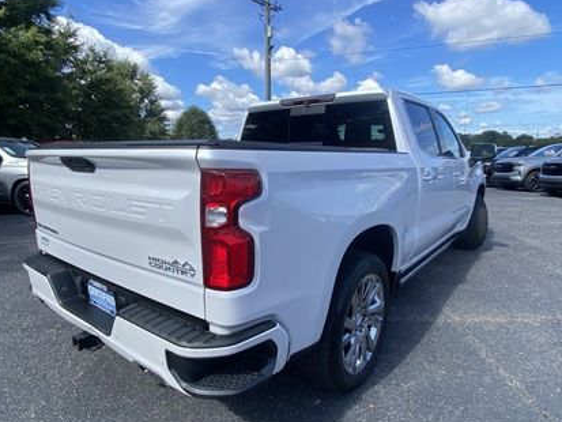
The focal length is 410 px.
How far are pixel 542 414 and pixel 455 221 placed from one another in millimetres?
2683

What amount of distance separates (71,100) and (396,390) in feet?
60.4

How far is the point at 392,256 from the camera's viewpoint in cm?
306

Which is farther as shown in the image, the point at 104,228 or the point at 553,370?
the point at 553,370

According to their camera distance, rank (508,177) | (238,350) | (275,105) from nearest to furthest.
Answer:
(238,350) → (275,105) → (508,177)

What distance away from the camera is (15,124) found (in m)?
15.4

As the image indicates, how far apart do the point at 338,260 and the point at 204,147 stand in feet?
3.25

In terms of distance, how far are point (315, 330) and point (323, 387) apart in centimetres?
53

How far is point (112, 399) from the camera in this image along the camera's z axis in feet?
7.95

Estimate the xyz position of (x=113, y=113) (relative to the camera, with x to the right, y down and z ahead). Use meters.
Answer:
(-10.30, -5.95, 24.97)

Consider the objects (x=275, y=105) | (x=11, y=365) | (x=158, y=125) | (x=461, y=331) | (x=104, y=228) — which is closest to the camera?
(x=104, y=228)

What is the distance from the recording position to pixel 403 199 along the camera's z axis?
3084 mm

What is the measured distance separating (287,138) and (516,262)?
3571mm

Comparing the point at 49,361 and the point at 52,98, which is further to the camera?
the point at 52,98

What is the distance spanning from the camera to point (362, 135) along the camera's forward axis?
12.3ft

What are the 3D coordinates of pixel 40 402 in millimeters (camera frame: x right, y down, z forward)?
(-1454, 1154, 2391)

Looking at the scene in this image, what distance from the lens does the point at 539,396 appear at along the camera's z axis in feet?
8.38

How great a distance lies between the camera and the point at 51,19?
1767cm

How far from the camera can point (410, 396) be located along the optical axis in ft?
8.27

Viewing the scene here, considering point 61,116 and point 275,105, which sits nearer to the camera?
point 275,105

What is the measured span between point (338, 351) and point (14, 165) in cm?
889

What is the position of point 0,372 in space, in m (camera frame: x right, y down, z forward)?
(-1.91, 1.10, 2.69)

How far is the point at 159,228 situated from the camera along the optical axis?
6.12 feet
